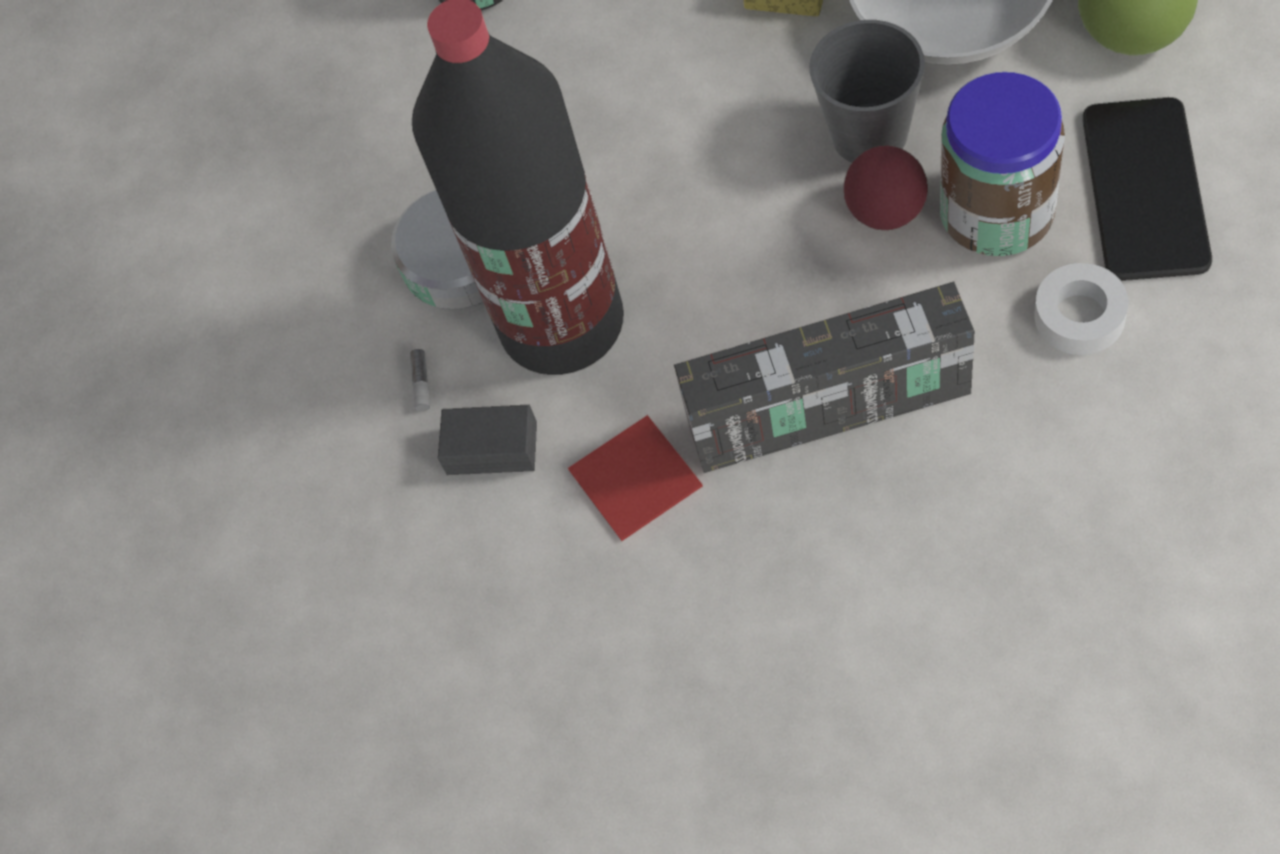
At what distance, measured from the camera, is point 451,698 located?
1.09 meters

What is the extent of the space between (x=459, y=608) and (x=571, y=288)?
0.21m

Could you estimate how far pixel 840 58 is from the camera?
3.947 feet

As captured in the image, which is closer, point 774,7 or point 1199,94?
point 1199,94

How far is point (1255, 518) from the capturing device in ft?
3.50

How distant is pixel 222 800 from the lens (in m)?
1.08

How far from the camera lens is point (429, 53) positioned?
1326 millimetres

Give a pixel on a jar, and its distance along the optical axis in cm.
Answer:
(1001,163), 108.2 cm

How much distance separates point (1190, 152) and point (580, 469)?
46.3 centimetres

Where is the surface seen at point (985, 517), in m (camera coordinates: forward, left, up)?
(1.093, -0.215, -0.056)

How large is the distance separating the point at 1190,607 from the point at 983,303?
0.24 metres

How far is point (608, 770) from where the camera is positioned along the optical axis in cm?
105.3

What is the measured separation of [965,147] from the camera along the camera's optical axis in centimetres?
108.9

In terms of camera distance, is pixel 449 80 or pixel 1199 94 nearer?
pixel 449 80

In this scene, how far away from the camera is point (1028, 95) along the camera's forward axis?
1.10 meters

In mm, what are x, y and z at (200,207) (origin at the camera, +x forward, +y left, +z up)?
(1290, 323, 161)

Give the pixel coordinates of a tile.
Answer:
(635, 477)

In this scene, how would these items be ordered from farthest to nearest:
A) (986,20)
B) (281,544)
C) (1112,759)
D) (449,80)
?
(986,20) → (281,544) → (1112,759) → (449,80)

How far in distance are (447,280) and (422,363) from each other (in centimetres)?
5.9
